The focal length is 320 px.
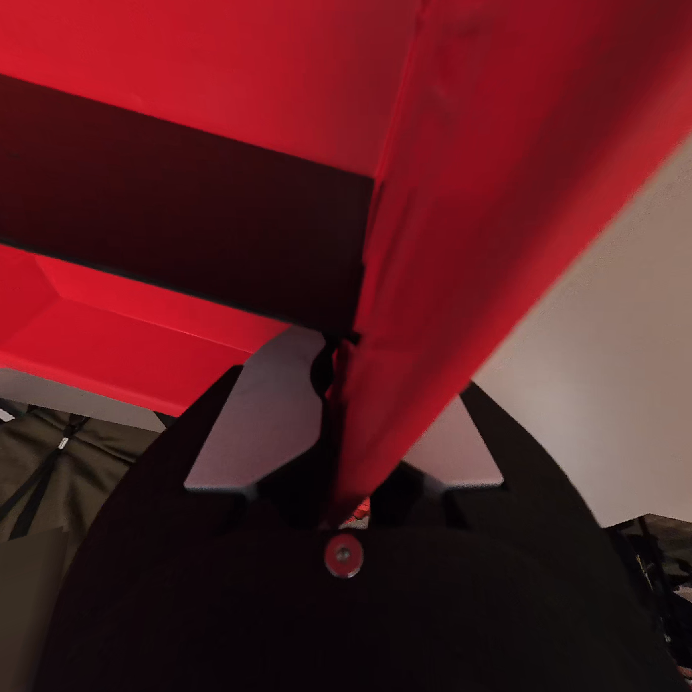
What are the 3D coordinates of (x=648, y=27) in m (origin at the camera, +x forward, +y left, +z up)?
(0.029, -0.029, 0.031)

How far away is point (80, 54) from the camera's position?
0.344 feet

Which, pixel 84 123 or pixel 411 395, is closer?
pixel 411 395

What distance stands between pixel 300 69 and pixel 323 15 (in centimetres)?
1.5

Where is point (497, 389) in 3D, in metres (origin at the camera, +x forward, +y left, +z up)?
(0.202, -0.096, -0.026)

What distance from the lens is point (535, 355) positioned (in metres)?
0.173

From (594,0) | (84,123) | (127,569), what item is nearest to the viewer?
(594,0)

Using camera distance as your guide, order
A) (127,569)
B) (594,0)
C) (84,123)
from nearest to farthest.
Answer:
(594,0) < (127,569) < (84,123)

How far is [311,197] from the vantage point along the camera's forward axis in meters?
0.107

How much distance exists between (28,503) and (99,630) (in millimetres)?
575

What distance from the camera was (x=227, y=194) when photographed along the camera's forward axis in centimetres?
10.2

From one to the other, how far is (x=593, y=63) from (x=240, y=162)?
4.23 inches

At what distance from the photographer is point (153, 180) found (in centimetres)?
9.9

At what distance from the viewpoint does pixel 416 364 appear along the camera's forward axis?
47mm

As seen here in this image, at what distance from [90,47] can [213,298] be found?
0.335 feet

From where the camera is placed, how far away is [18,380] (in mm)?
363

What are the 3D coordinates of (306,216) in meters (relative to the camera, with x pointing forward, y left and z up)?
(0.103, 0.012, 0.043)

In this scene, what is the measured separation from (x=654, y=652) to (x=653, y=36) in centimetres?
7.4

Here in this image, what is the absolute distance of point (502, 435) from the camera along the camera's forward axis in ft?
0.246

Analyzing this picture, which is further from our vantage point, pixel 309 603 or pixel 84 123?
pixel 84 123

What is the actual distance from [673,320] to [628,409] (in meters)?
0.075

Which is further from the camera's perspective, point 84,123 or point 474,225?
point 84,123

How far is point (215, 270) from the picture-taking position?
0.282ft
